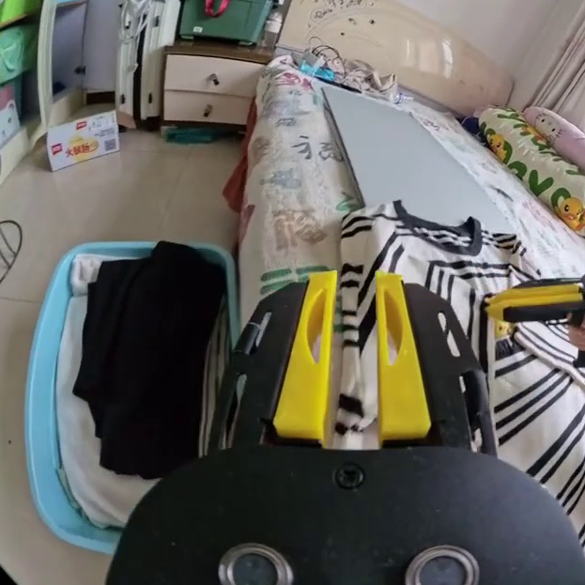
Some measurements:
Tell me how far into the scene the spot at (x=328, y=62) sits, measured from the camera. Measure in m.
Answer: Depth: 1.208 m.
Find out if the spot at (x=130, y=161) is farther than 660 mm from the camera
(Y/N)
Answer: Y
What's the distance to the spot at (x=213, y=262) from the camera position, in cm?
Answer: 65.0 cm, roughly.
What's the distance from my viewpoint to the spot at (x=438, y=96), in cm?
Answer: Roughly 172.3 cm from the viewpoint.
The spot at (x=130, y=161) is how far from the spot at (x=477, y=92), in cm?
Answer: roughly 298.6 cm
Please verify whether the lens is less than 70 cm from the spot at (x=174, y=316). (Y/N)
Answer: Y
